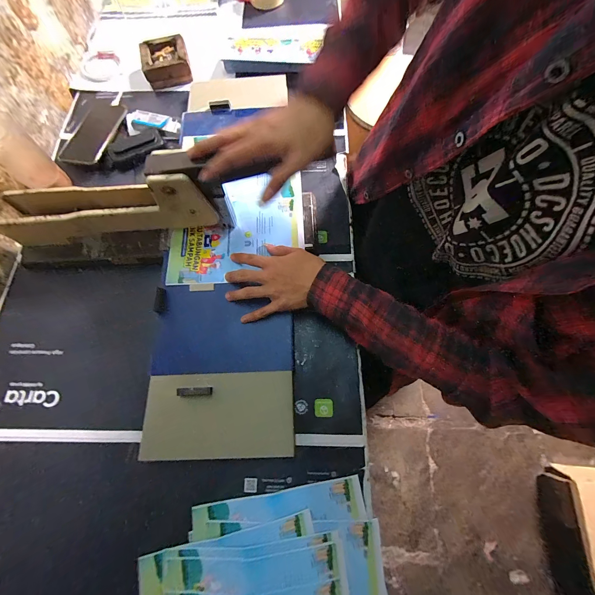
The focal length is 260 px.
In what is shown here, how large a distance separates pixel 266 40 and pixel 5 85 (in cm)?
51.4

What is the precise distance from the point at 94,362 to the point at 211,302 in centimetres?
21.1

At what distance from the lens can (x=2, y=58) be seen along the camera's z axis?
0.474 metres

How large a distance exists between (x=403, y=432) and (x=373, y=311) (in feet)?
3.223

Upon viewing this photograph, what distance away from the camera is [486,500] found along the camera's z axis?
1.030 meters

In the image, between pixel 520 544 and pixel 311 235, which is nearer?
pixel 311 235

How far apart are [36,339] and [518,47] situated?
0.677 meters

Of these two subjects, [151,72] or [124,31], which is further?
[124,31]

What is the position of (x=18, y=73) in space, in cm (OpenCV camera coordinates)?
(-52.7, -42.3, 49.9)

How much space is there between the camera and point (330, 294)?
34.7 centimetres

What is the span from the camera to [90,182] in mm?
533

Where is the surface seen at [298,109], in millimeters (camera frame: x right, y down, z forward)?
(1, -199, 279)

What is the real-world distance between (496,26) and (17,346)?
69.9 centimetres

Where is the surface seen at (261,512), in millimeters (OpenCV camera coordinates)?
(-46, 277, 340)

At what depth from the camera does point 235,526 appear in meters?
0.336

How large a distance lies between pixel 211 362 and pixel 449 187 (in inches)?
15.17

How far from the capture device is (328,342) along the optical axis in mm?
412

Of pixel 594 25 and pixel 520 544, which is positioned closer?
pixel 594 25

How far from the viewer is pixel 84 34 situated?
637 millimetres

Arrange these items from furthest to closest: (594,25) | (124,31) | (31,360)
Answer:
1. (124,31)
2. (31,360)
3. (594,25)

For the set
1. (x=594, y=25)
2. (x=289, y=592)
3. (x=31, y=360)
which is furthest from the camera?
(x=31, y=360)

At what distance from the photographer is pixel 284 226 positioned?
450 mm

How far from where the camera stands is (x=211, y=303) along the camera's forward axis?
1.360ft
